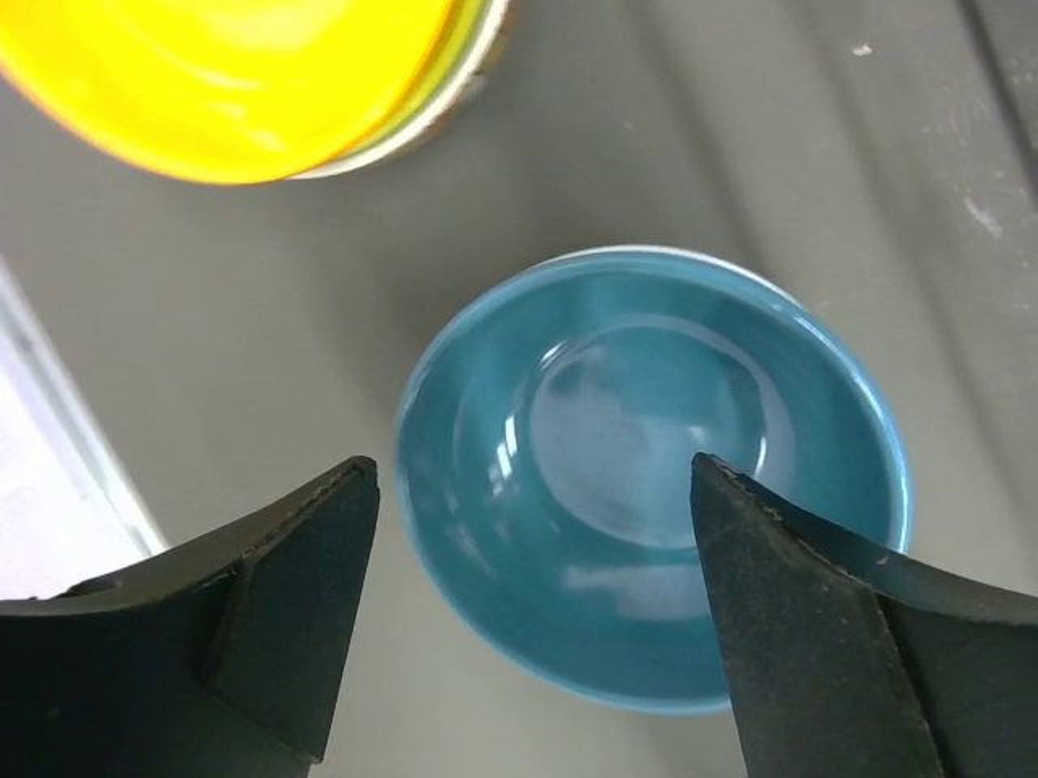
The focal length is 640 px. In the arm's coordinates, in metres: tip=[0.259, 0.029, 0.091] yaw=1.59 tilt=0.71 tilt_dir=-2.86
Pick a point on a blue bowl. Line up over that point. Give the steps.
Blue bowl: at (649, 470)
Spot straight below the gripper: (559, 433)
Gap right in the image ≈ 0.026 m
Gap up in the image ≈ -0.010 m
Image right, in the arm's axes = (cos(yaw), sin(yaw)) = (cos(1.59), sin(1.59)) = (-0.019, 1.000)
Image up, in the arm's axes = (-sin(yaw), cos(yaw)) = (-1.000, -0.019)
Move = gap right × image right + gap up × image up = 0.026 × (-0.019, 1.000) + (-0.010) × (-1.000, -0.019) = (0.010, 0.026) m
Goal = tip + move = (0.259, 0.029) + (0.010, 0.026) = (0.269, 0.055) m
Distance to move = √(0.010² + 0.026²) = 0.028 m
Lined up already (within 0.02 m)? 0.028 ≥ 0.02, so no
